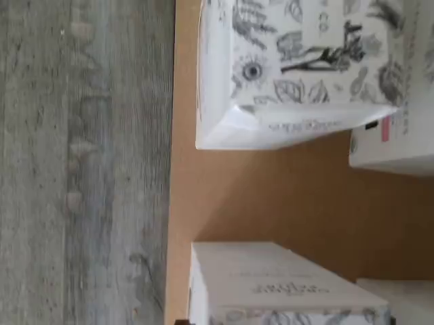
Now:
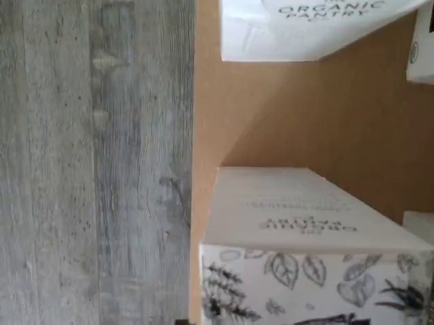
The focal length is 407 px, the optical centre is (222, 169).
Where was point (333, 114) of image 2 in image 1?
[290, 194]
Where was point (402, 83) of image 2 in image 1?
[344, 169]
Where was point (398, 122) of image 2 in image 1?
[344, 200]
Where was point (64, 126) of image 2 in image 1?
[38, 207]
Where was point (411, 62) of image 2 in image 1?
[352, 151]
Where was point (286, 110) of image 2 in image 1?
[251, 190]
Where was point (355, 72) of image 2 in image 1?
[307, 160]
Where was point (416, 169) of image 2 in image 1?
[361, 241]
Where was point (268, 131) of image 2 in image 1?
[236, 209]
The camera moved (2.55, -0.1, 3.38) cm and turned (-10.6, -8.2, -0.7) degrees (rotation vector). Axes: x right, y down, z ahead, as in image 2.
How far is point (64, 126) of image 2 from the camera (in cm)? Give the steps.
Match in image 1: (38, 207)
Lens distortion: small
Without the rotation = (38, 207) rotated by (10.6, 8.2, 0.7) degrees = (104, 130)
Shift in x = 104 - 64 = 40 px
Pixels from centre = 104 - 222 = -118 px
Depth = (focal length · move right - pixels from centre · move ahead) / shift = (407 · 2.55 - (-118) · 3.38) / 40 = (1037.85 - (-398.84)) / 40 = 1436.69 / 40 = 35.9 cm
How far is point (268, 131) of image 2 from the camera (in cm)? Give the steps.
Match in image 1: (236, 209)
Lens distortion: small
Without the rotation = (236, 209) rotated by (10.6, 8.2, 0.7) degrees = (295, 134)
Shift in x = 295 - 268 = 27 px
Pixels from centre = 295 - 222 = 73 px
Depth = (focal length · move right - pixels from centre · move ahead) / shift = (407 · 2.55 - 73 · 3.38) / 27 = (1037.85 - 246.74) / 27 = 791.11 / 27 = 29.3 cm
